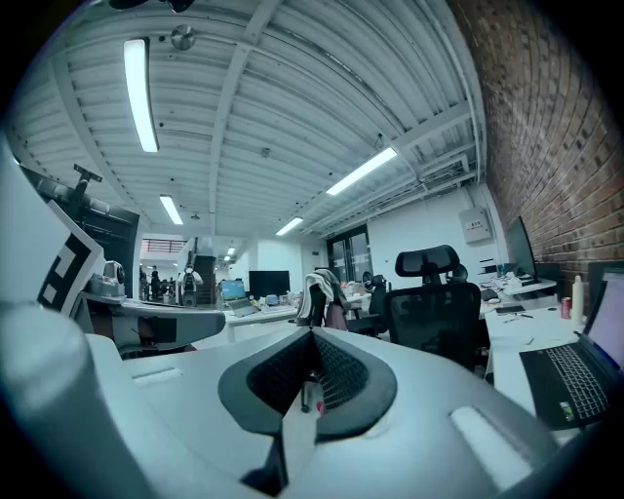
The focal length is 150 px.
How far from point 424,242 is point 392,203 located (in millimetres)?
1112

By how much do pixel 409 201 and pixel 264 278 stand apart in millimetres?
3151

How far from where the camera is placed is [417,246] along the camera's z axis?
2.821 m

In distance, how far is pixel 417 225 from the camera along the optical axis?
283.6 cm

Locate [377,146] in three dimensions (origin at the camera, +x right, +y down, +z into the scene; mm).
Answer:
(951, -1530, 1773)

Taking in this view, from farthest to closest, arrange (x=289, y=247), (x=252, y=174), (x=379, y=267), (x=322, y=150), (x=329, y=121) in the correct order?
(x=289, y=247) → (x=379, y=267) → (x=252, y=174) → (x=322, y=150) → (x=329, y=121)

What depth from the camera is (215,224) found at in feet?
11.538

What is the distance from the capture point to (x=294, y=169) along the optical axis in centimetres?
219.0

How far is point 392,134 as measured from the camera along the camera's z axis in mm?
1527

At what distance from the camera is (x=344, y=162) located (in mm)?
2100

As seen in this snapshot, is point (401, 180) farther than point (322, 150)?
Yes

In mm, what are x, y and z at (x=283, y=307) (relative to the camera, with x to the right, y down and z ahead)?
(-380, 731, 1882)

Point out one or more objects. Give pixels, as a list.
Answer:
- open black laptop (575, 381)

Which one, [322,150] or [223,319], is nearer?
[223,319]

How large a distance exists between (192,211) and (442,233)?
5388mm

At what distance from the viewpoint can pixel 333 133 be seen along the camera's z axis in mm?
1563

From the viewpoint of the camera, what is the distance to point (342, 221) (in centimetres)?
410.8

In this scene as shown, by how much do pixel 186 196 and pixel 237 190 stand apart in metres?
1.090
